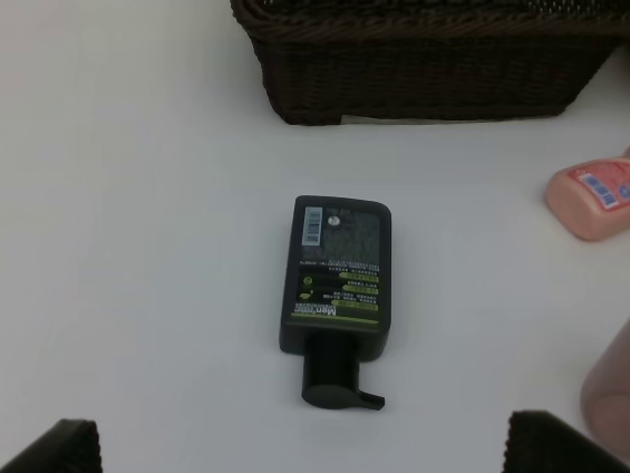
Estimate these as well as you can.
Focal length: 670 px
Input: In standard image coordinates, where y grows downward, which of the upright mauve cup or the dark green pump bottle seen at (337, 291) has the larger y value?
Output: the upright mauve cup
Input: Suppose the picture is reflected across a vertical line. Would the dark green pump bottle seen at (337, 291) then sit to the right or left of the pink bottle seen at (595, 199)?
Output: right
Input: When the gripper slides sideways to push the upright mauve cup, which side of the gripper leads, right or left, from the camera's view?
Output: right
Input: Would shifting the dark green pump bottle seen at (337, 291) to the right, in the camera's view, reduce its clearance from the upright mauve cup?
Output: yes
